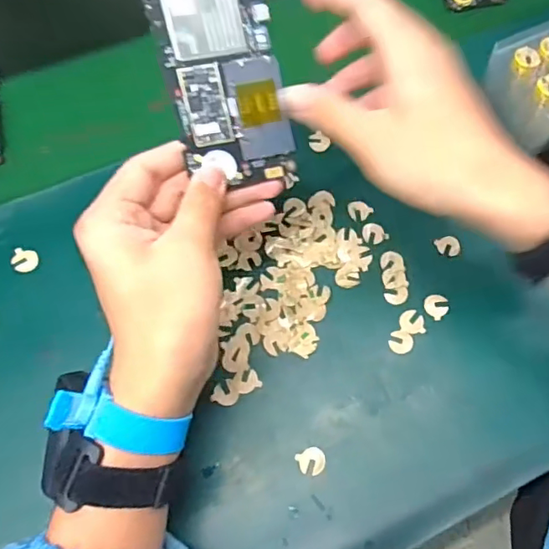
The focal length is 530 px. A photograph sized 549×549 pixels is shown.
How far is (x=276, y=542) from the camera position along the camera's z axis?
344mm

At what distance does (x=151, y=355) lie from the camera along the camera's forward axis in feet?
0.946

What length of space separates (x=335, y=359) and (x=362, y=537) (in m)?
0.118

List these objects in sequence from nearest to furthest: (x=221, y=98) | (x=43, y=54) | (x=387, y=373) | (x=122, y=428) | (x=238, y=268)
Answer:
(x=122, y=428), (x=221, y=98), (x=387, y=373), (x=238, y=268), (x=43, y=54)

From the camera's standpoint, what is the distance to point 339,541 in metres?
0.337

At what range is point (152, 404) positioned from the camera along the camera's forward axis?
29.0 centimetres

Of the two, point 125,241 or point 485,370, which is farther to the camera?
point 485,370

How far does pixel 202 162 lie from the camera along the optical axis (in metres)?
0.340

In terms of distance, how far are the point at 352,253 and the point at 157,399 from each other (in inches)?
7.41

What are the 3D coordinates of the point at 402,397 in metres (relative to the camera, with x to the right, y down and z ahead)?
(0.091, 0.087, 0.366)

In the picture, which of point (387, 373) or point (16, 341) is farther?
point (16, 341)

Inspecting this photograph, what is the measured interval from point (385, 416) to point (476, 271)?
0.131 meters

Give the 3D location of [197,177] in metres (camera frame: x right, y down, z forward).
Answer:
(-0.044, -0.058, 0.334)

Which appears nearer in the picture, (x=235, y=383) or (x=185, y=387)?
(x=185, y=387)

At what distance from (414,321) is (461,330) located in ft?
0.116

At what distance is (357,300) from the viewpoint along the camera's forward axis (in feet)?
1.299

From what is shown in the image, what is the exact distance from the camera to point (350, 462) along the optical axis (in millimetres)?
355

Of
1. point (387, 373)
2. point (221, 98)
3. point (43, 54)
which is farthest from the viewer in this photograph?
point (43, 54)

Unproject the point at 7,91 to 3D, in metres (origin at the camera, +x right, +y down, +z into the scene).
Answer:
(-0.237, -0.166, 0.535)

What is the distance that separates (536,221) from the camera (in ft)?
0.834

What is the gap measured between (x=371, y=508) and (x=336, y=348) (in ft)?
0.360

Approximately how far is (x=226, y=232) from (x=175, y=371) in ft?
0.338

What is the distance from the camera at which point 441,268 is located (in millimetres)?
399
